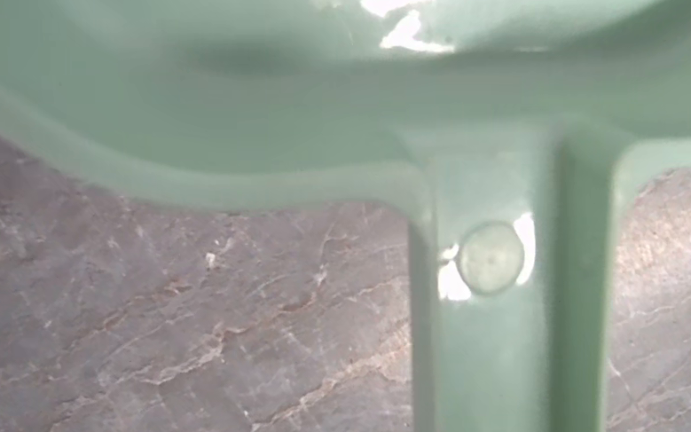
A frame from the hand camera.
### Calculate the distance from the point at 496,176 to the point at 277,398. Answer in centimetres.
roughly 20.3 cm

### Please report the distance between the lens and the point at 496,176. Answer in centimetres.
roughly 8.2 cm

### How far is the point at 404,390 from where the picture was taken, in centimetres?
roughly 25.7 cm

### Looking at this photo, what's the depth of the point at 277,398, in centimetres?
roughly 26.4 cm

